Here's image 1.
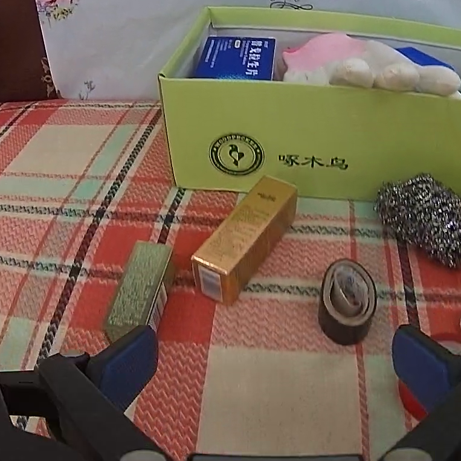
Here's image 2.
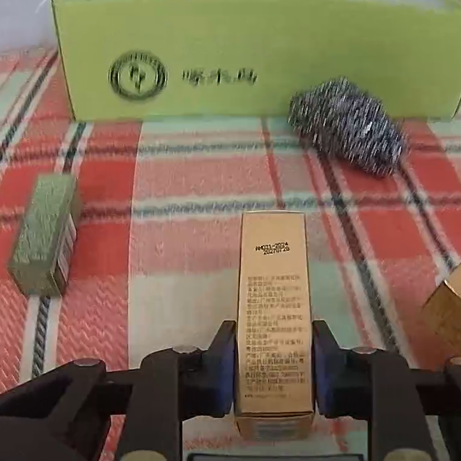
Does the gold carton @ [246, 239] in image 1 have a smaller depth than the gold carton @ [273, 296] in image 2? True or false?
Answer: false
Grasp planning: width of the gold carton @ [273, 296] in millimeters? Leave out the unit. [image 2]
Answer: 23
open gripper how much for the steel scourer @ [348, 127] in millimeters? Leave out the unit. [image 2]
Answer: 45
